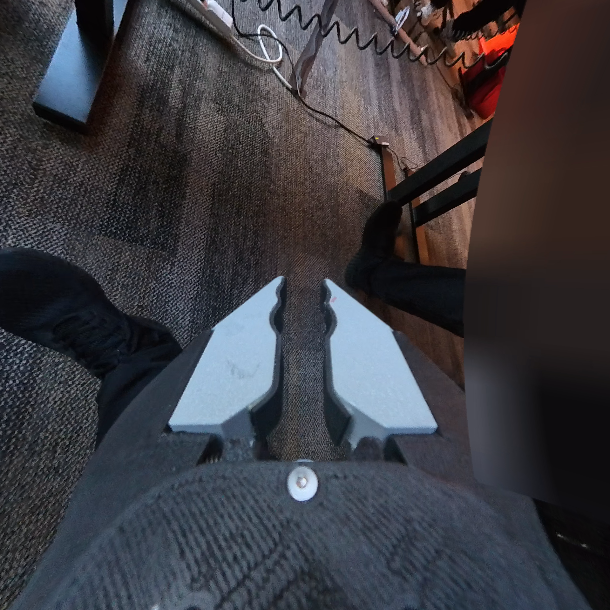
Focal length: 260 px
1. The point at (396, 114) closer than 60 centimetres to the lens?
nope
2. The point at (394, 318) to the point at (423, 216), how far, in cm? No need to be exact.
53 centimetres
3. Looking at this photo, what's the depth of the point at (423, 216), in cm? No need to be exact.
118 centimetres
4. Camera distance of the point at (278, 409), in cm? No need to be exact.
7 centimetres
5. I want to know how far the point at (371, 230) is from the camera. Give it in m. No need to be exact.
0.90 metres
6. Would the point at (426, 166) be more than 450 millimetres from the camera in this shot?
yep
